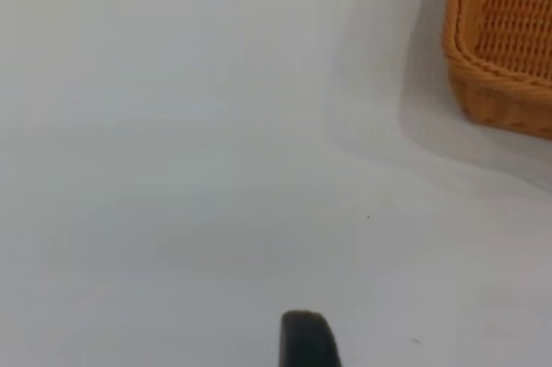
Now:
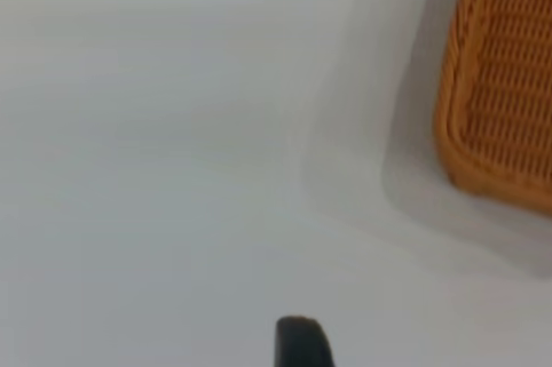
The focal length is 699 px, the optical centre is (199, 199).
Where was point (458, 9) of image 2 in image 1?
out of view
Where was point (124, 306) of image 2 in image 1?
[156, 242]
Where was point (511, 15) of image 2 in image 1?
out of view
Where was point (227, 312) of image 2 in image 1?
[256, 243]
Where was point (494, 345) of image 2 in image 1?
[521, 261]
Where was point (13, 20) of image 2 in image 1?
[44, 2]
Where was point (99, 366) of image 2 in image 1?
[134, 296]
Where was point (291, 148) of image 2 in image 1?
[309, 96]
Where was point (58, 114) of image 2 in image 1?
[88, 79]
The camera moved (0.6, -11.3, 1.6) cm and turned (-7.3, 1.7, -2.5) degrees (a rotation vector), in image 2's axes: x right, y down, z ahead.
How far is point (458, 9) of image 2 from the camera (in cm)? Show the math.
In image 1: out of view, so can't triangulate
Depth ≈ 50.0 cm
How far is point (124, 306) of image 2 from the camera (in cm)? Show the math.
In image 1: (156, 242)
Lens distortion: small
Corrected for the turn = (156, 242) rotated by (7.3, -1.7, 2.5) degrees = (135, 150)
Disparity in y = 150 − 306 = -156 px
Pixels from centre = 150 − 199 = -49 px
Depth = (focal length × move down − pixels from centre × move ahead) / disparity = (699 × (-11.3) − (-49) × 1.6) / (-156) = (-7898.7 − (-78.4)) / (-156) = -7820.3 / (-156) = 50.1 cm
